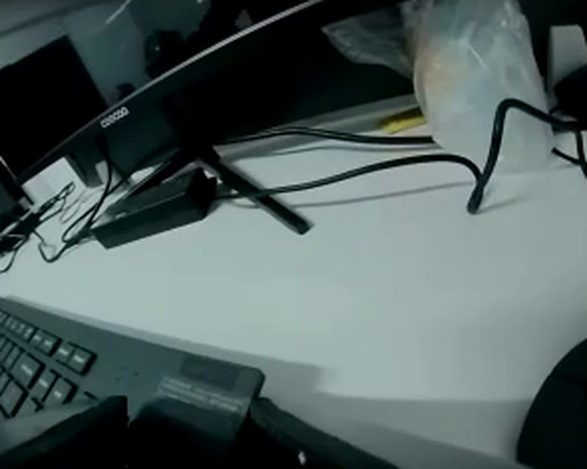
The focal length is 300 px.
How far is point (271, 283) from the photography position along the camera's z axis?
17.0 cm

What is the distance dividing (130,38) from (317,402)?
0.268m

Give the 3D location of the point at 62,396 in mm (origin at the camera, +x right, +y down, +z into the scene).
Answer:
(-100, 76, 97)

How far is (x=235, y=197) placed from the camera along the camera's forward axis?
0.255 m

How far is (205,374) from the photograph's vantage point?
0.101m

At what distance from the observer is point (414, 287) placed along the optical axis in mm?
142

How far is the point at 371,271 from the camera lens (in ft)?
0.515

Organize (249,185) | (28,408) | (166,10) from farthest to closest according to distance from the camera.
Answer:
(249,185) → (166,10) → (28,408)

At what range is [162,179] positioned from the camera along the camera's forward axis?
13.30 inches

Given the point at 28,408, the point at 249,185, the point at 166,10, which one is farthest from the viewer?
the point at 249,185

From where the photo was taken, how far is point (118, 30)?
186 mm

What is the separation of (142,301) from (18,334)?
90 mm

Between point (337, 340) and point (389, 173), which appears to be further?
point (389, 173)

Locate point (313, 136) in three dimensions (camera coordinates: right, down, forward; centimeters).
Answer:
(2.2, -9.7, 30.5)

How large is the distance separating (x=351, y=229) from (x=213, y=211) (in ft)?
0.416

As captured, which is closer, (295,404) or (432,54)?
(295,404)

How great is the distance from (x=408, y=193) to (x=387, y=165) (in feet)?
0.102

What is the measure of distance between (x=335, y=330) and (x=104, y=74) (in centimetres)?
27.0

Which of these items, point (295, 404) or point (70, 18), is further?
point (70, 18)

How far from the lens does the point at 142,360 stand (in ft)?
0.348

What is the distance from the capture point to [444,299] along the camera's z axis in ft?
0.433

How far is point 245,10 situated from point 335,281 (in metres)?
0.171

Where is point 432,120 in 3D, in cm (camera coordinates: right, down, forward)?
(10.1, -7.9, 21.3)
